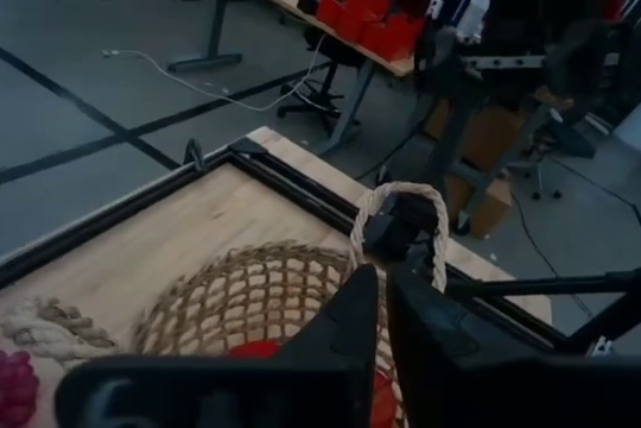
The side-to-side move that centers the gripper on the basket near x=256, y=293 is 12 cm to the left.
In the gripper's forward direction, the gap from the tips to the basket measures 28 cm.
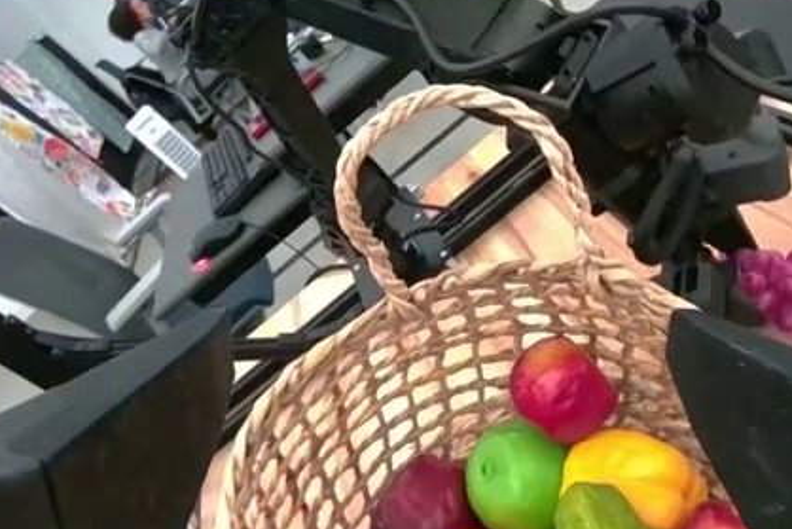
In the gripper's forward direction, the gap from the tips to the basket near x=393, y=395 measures 26 cm.
